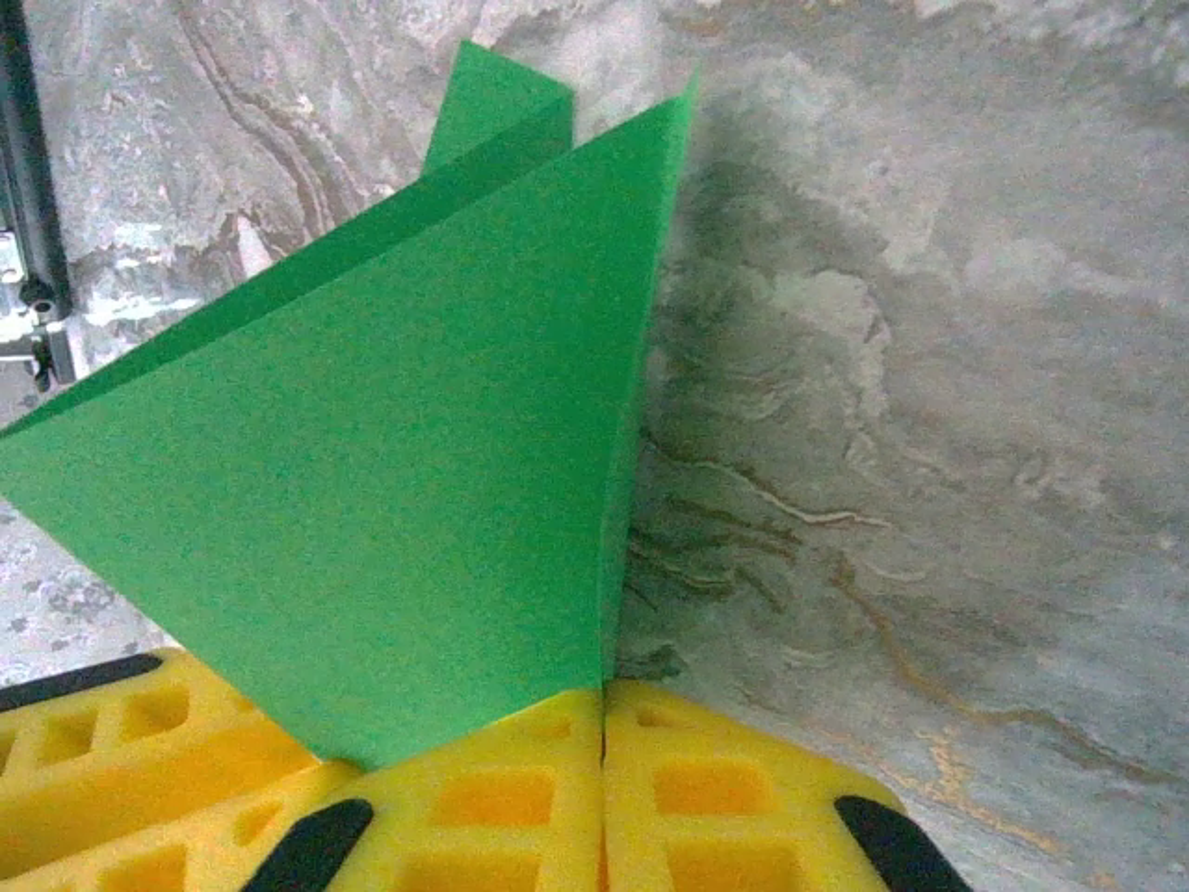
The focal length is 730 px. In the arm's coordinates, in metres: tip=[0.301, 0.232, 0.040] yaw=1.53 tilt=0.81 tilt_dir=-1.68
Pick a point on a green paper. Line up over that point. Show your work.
Green paper: pixel (357, 487)
Spot straight below the gripper: (726, 634)
Error right in the image ≈ -0.020 m
Error up in the image ≈ 0.033 m
Image right, in the arm's axes = (cos(yaw), sin(yaw)) = (cos(1.53), sin(1.53)) = (0.041, 0.999)
Image up, in the arm's axes = (-sin(yaw), cos(yaw)) = (-0.999, 0.041)
Move = error right * image right + error up * image up = -0.020 * (0.041, 0.999) + 0.033 * (-0.999, 0.041) = (-0.034, -0.019) m
New position = tip + move = (0.301, 0.232) + (-0.034, -0.019) = (0.267, 0.213) m
Length of the move = sqrt((-0.034)^2 + (-0.019)^2) = 0.039 m
Lined up before the move (within 0.02 m)? 0.039 >= 0.02, so no
